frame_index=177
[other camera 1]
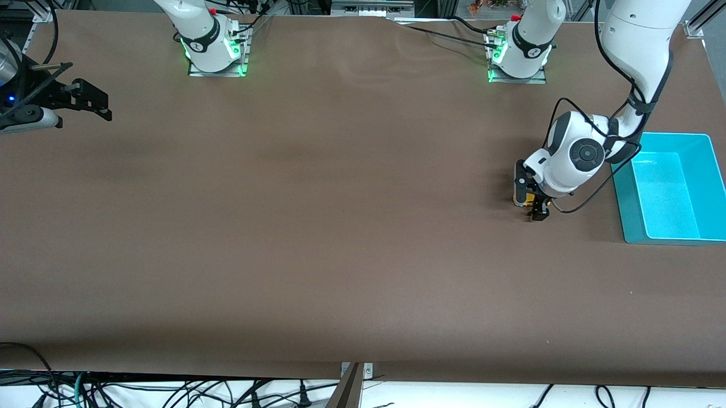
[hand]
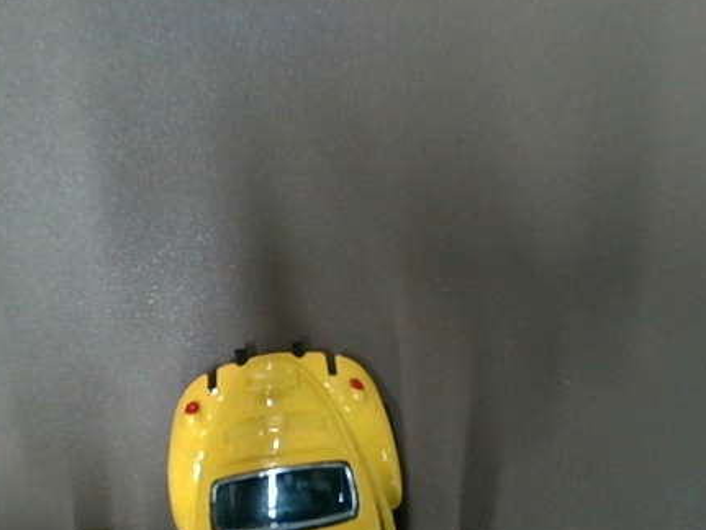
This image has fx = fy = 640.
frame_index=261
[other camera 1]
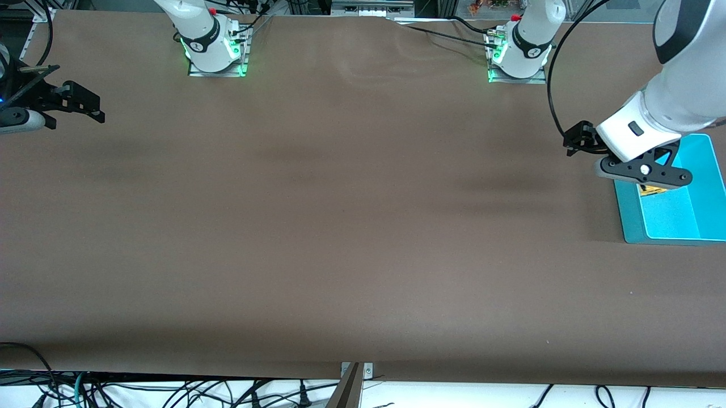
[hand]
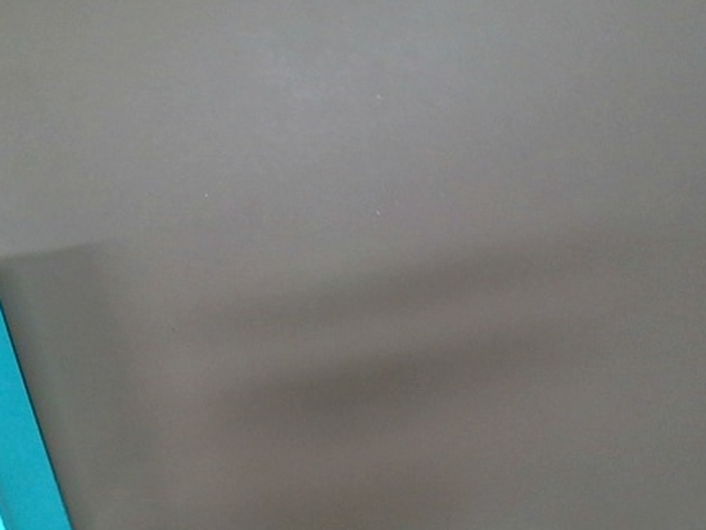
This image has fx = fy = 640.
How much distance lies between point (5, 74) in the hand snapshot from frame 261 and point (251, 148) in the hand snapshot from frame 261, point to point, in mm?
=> 214
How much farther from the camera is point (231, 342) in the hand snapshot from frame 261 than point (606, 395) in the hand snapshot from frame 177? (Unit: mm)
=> 421
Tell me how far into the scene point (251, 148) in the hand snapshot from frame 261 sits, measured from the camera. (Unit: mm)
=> 531
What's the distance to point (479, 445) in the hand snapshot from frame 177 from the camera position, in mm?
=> 139
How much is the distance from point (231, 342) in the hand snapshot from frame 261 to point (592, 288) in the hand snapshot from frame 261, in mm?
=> 314
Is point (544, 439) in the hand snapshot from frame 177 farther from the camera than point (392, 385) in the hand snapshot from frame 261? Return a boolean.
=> false
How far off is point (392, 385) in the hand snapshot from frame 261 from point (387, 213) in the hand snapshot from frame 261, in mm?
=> 153
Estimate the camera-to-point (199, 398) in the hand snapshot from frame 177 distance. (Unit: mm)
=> 122
